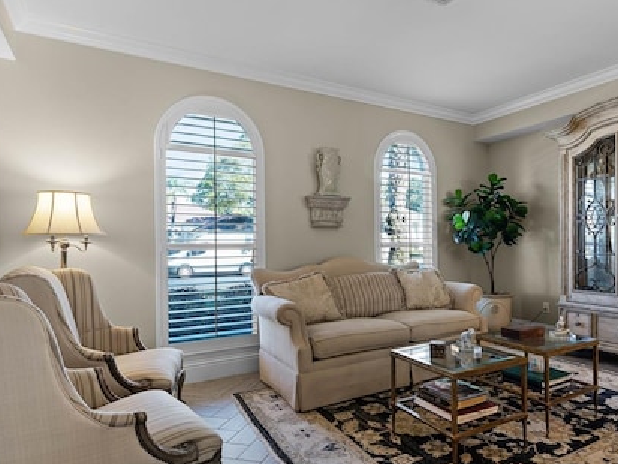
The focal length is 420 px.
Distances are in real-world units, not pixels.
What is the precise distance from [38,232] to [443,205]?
4082 millimetres

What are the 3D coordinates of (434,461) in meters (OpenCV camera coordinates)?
(0.67, 1.22, 2.13)

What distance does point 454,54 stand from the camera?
3649mm

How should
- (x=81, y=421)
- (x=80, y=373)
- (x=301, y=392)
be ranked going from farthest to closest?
(x=301, y=392) → (x=80, y=373) → (x=81, y=421)

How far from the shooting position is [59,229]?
3.00 meters

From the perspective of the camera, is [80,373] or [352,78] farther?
[352,78]

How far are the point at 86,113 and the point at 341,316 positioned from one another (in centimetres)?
260

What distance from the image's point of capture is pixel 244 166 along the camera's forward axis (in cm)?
409

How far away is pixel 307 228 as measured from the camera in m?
4.33

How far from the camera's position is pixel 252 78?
414cm

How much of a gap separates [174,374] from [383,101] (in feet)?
11.7

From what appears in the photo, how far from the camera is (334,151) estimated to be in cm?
441

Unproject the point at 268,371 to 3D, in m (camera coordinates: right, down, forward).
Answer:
(-0.31, 1.14, 3.48)

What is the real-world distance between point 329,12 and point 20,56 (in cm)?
227

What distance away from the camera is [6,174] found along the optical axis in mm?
3375

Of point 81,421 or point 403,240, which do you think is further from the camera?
point 403,240

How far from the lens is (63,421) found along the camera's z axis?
4.99 feet

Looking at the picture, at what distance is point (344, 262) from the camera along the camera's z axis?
4.28m

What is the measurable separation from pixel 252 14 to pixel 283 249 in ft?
6.62

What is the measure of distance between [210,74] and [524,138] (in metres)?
3.70

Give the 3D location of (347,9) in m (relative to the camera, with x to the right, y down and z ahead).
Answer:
(0.29, -1.57, 3.05)

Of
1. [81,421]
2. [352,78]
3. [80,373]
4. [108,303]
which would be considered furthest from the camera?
[352,78]

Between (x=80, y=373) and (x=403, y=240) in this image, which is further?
(x=403, y=240)
